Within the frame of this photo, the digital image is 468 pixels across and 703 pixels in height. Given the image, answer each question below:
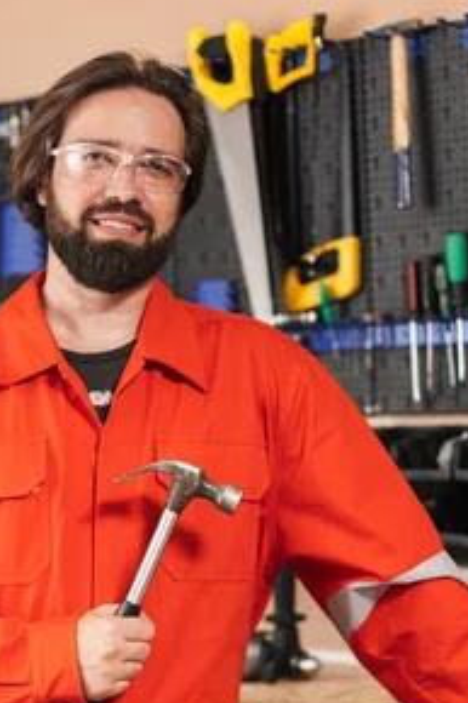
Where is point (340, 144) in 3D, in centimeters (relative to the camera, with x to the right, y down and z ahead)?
(21, -41, 339)

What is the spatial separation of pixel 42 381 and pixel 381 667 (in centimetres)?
58

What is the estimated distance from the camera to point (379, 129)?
11.0ft

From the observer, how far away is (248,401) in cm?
216

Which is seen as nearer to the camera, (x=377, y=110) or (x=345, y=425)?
(x=345, y=425)

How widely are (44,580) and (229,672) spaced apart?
27 centimetres

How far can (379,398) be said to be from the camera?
334 centimetres

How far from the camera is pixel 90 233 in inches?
84.2

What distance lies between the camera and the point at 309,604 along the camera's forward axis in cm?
354

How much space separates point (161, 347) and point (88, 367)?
120mm

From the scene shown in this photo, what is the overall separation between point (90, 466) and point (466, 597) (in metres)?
0.50

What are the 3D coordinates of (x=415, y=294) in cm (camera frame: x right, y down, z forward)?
(35, -11, 323)

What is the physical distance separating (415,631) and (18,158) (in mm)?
840

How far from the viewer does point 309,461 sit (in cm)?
216

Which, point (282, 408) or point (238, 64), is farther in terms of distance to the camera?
point (238, 64)

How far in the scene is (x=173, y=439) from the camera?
2095 millimetres

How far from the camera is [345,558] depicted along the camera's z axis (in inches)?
84.3

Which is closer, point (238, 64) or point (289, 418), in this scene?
point (289, 418)

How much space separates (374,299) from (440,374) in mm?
214

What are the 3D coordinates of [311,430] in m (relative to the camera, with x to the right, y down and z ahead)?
(0.10, 0.10, 2.18)

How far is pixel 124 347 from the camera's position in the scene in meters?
2.21

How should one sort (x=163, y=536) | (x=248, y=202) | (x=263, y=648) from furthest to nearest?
(x=248, y=202)
(x=263, y=648)
(x=163, y=536)

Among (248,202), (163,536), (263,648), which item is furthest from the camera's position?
(248,202)
